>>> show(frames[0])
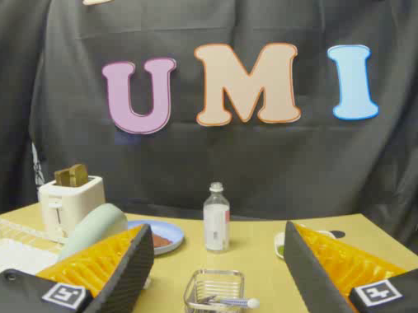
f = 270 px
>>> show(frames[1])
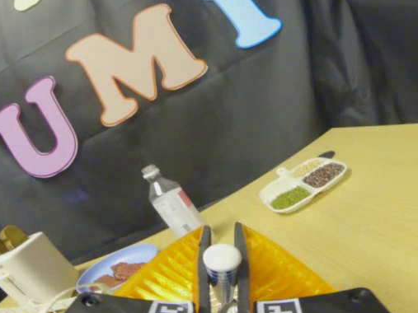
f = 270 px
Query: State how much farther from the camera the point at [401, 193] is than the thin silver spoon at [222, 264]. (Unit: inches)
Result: 7.5 inches
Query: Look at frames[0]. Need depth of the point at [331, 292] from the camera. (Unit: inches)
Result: 3.0 inches
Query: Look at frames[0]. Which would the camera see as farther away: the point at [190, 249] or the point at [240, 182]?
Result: the point at [240, 182]
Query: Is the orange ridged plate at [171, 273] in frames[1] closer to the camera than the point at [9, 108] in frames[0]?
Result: yes
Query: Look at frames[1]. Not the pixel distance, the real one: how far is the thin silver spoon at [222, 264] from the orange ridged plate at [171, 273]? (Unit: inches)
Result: 0.9 inches
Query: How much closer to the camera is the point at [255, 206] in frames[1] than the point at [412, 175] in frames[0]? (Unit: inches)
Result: 8.7 inches
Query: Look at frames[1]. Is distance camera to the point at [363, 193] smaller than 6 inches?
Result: no
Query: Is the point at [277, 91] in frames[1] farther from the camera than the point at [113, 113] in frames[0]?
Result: no
